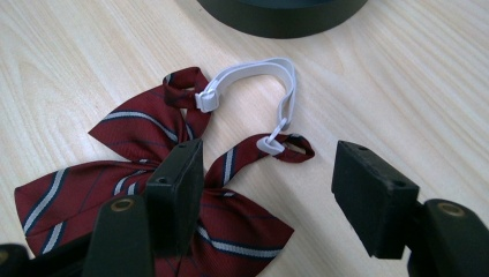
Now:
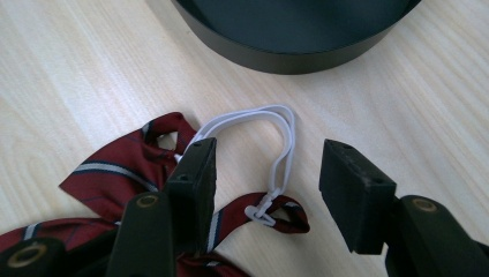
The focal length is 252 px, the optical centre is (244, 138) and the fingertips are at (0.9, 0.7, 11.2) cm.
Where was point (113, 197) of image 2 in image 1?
[138, 139]
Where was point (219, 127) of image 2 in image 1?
[230, 75]
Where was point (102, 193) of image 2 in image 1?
[127, 136]
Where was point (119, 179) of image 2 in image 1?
[143, 123]
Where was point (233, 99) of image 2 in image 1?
[240, 59]
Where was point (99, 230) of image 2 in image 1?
[124, 171]
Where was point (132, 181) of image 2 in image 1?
[154, 125]
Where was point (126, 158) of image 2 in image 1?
[148, 107]
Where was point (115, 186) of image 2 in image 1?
[140, 129]
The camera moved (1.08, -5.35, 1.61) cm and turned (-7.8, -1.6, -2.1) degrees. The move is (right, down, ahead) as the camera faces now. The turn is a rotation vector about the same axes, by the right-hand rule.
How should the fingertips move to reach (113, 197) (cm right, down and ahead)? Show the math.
Match in image 1: (138, 139)
Lens distortion: small
With the camera's turn undone = (138, 139) rotated by (7.8, 1.6, 2.1) degrees = (146, 101)
Shift in y = 101 - 197 = -96 px
Pixels from centre = 101 - 138 = -37 px
Depth = (focal length * move down - pixels from centre * move ahead) / shift = (252 * (-5.35) - (-37) * 1.61) / (-96) = (-1348.2 - (-59.57)) / (-96) = -1288.63 / (-96) = 13.4 cm
Right of the camera = (x - centre x) * depth / focal length = (113 - 244) * 13.4 / 252 = -7.0 cm
Down from the camera = (y - centre y) * depth / focal length = (197 - 138) * 13.4 / 252 = 3.1 cm
Offset = (right, down, depth) - fingertips = (-7.0, 3.1, 13.4) - (0.9, 0.7, 11.2) = (-7.9, 2.4, 2.2) cm
If I closed now, would that point be between the fingertips? no
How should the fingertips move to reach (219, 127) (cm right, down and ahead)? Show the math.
Match in image 1: (230, 75)
Lens distortion: small
With the camera's turn undone = (230, 75) rotated by (7.8, 1.6, 2.1) degrees = (240, 37)
Shift in y = 37 - 127 = -90 px
Pixels from centre = 37 - 138 = -101 px
Depth = (focal length * move down - pixels from centre * move ahead) / shift = (252 * (-5.35) - (-101) * 1.61) / (-90) = (-1348.2 - (-162.61)) / (-90) = -1185.59 / (-90) = 13.2 cm
Right of the camera = (x - centre x) * depth / focal length = (219 - 244) * 13.2 / 252 = -1.3 cm
Down from the camera = (y - centre y) * depth / focal length = (127 - 138) * 13.2 / 252 = -0.6 cm
Offset = (right, down, depth) - fingertips = (-1.3, -0.6, 13.2) - (0.9, 0.7, 11.2) = (-2.2, -1.3, 2.0) cm
If I closed now, would that point be between the fingertips? no
